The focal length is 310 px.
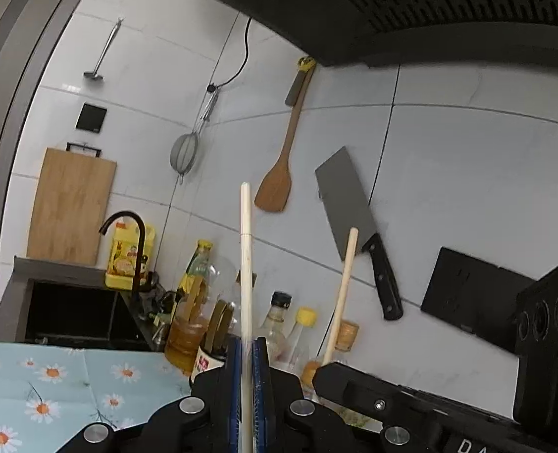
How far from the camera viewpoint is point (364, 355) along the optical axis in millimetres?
413

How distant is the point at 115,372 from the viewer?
480mm

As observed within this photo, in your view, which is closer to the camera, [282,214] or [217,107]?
[282,214]

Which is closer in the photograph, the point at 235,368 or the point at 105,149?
the point at 235,368

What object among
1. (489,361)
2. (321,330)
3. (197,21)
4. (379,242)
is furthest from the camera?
(197,21)

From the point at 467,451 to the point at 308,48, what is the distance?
0.634m

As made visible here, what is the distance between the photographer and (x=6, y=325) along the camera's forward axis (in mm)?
446

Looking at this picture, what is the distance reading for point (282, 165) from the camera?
2.089 feet

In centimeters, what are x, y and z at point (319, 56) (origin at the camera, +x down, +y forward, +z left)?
(-35.2, 55.6, -8.8)

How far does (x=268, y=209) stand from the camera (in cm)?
63.9

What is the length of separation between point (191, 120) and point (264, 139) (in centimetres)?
48.0

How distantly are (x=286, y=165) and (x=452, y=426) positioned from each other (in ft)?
1.941

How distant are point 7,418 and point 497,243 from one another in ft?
2.320

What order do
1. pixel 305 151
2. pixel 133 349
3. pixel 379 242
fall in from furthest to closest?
pixel 133 349, pixel 305 151, pixel 379 242

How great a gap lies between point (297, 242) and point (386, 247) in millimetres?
186

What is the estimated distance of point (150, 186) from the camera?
3.342 feet

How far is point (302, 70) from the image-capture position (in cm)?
62.7

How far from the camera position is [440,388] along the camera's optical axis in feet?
1.040

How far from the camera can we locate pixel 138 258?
0.887 meters

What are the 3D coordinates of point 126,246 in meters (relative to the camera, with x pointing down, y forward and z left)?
(0.054, 0.934, 0.510)

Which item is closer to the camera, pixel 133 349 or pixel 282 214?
pixel 282 214

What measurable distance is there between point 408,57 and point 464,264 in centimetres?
35.3

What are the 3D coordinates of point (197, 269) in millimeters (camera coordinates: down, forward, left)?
(99, 691, 190)
